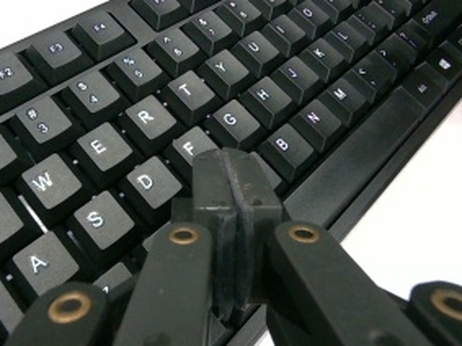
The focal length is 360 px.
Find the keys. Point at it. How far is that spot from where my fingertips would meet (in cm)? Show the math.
Where the fingertips would meet: at (222, 177), depth ≈ 11.4 cm
Keys: at (173, 95), depth ≈ 12.7 cm
Forward = object depth - fingertip depth = 12.7 - 11.4 = 1.3 cm
Right of the fingertips ≈ -1.6 cm
Down from the fingertips ≈ -2.8 cm
Straight-line distance = √(forward² + right² + down²) = √(1.3² + (-1.6)² + (-2.8)²) = 3.5 cm
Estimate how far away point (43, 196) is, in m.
0.10
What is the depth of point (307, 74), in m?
0.14
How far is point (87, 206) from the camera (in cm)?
10.4
